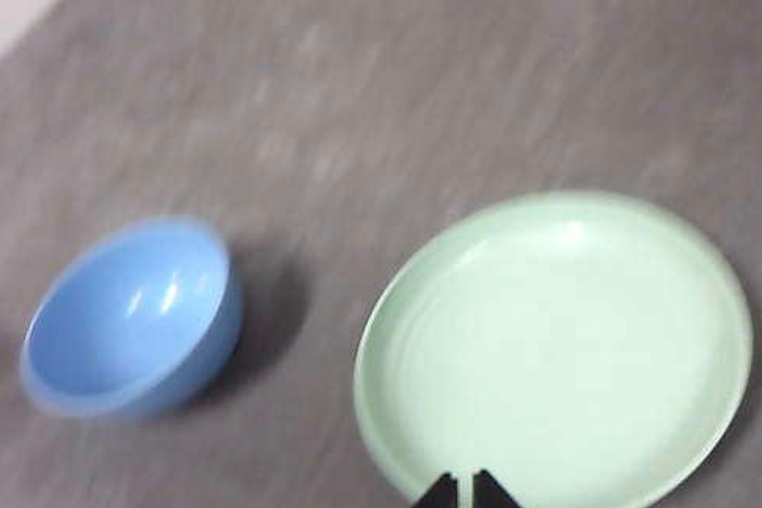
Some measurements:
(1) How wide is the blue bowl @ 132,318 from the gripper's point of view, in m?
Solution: approx. 0.132 m
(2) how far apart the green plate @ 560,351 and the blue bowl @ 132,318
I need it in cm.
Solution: approx. 28.9 cm
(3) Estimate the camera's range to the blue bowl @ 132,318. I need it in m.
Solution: approx. 0.475 m
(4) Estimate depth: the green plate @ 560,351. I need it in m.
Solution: approx. 0.380 m
